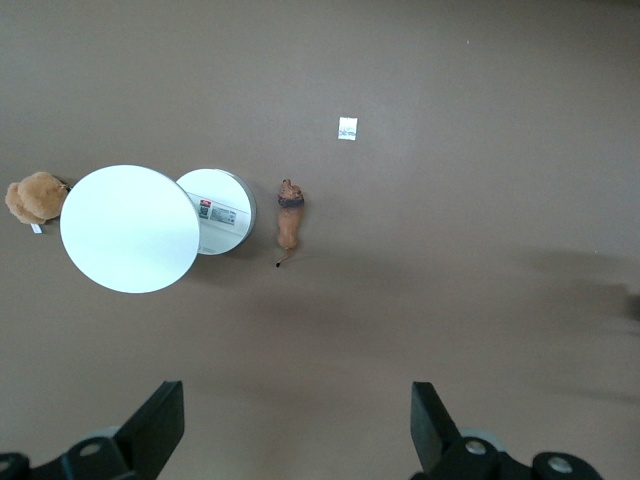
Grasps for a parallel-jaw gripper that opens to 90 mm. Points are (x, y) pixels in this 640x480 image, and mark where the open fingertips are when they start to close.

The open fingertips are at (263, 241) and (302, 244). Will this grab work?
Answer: No

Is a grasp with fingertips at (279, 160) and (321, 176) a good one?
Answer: No

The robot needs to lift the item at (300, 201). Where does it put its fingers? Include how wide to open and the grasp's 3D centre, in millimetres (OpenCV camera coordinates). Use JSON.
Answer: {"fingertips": [[266, 210], [317, 209]], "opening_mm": 68, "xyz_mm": [-41, -45, 509]}

